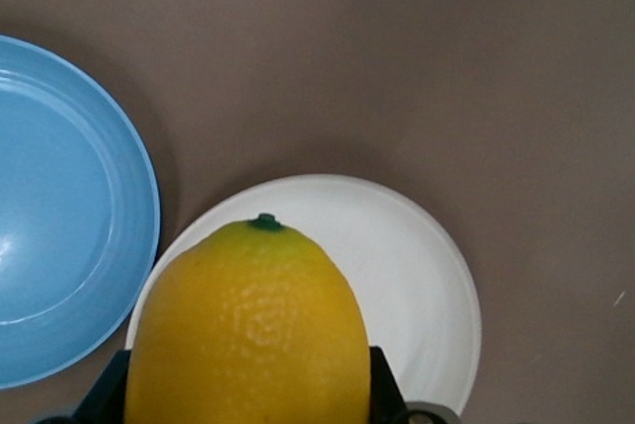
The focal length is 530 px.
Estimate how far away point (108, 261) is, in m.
0.30
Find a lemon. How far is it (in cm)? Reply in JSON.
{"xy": [247, 391], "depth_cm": 11.3}
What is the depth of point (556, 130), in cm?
35.2
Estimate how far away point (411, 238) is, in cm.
33.1
